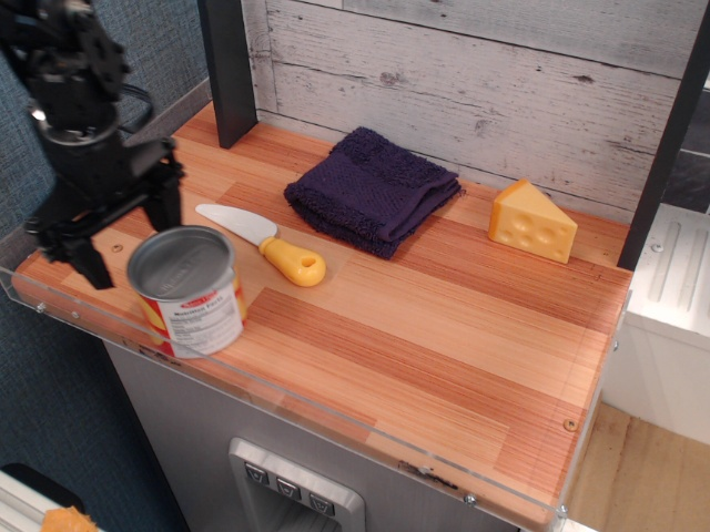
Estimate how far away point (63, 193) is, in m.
0.393
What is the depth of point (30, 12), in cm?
27.9
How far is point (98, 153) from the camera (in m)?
0.372
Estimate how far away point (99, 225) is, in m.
0.408
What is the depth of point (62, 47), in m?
0.309
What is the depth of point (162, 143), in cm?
42.2
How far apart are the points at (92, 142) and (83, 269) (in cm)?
8.6
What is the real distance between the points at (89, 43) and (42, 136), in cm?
8.5
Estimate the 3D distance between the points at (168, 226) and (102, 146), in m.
0.089
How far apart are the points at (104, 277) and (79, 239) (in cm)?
3.9
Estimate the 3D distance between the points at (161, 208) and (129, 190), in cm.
2.6
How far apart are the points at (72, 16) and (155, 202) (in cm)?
15.7
